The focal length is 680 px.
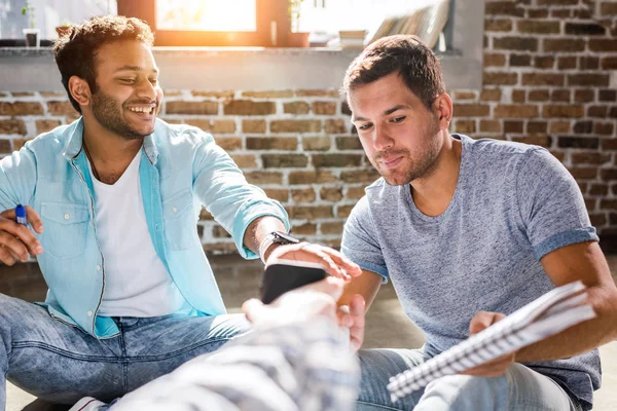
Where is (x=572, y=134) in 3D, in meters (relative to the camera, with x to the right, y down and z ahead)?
(1.66, -0.45, 4.32)

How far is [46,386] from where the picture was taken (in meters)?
1.80

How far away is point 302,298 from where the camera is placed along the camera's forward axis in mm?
1040

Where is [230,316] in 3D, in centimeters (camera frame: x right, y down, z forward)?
(-22, 31, 191)

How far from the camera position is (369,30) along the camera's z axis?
434cm

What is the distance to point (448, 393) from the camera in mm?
1229

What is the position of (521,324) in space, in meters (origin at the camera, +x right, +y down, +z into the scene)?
(0.28, 0.16, 0.90)

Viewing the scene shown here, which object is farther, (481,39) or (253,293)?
(481,39)

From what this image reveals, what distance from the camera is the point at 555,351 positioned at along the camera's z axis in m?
1.24

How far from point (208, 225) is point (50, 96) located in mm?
1152

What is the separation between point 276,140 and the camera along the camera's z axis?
4.07 m

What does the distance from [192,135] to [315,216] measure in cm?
210

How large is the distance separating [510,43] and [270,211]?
293 cm

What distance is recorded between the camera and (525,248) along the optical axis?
4.87ft

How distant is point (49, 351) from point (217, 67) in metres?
2.50

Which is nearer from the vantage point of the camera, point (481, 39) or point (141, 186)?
point (141, 186)

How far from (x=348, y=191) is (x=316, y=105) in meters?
0.56

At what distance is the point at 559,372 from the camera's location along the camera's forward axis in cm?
141

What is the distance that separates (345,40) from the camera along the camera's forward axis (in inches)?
163

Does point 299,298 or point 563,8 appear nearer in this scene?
point 299,298

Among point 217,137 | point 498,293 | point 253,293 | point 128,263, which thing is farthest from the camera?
point 217,137

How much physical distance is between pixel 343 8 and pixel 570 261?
3.29 m

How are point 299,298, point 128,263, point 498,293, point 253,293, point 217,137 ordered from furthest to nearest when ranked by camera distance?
point 217,137 > point 253,293 > point 128,263 > point 498,293 > point 299,298
